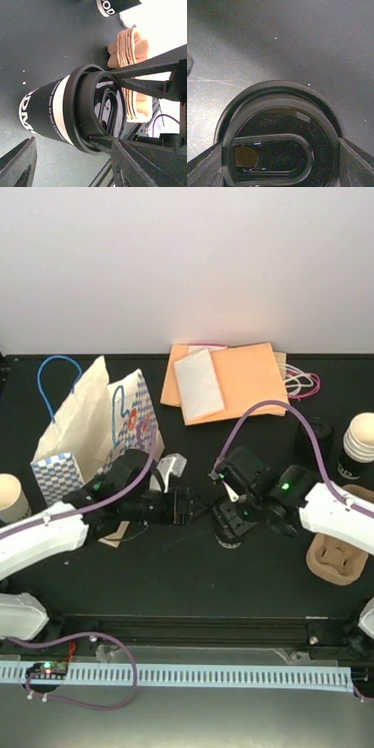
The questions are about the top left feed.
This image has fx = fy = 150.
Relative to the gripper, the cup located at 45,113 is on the left.
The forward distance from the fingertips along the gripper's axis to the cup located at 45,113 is 5.2 centimeters.
